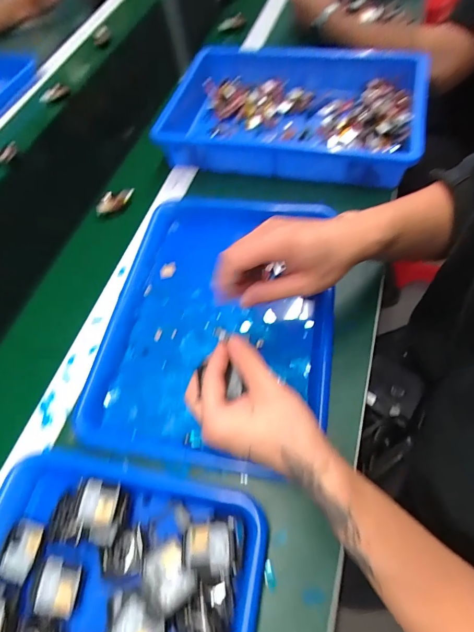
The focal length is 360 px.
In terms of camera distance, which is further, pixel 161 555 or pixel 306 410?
pixel 161 555

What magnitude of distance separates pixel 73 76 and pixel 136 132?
1.276 feet

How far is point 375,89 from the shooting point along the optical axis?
57.0cm

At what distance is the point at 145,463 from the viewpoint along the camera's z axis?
1.115 feet

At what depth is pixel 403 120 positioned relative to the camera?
0.512 meters

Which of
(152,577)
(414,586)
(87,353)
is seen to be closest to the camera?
(414,586)

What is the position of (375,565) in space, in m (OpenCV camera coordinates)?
(0.093, 0.168, 0.242)

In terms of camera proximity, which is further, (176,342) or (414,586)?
(176,342)

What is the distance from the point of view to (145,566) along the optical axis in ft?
0.985

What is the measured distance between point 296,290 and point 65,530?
0.300 m

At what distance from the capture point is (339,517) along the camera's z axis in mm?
250

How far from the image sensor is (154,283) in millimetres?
460

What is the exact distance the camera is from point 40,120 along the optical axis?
0.763m

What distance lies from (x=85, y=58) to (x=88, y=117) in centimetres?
24.8

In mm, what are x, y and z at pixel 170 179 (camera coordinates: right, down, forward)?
(-103, -212, 558)

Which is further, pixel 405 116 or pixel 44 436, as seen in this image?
pixel 405 116

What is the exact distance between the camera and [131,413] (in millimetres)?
373

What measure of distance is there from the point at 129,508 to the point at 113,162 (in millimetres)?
882

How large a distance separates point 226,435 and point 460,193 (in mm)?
325

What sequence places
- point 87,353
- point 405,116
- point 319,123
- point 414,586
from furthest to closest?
point 319,123, point 405,116, point 87,353, point 414,586

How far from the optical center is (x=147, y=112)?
1189mm

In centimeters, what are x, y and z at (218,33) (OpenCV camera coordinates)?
(-4.0, -61.4, 78.0)

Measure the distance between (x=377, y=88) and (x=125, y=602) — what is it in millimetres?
724
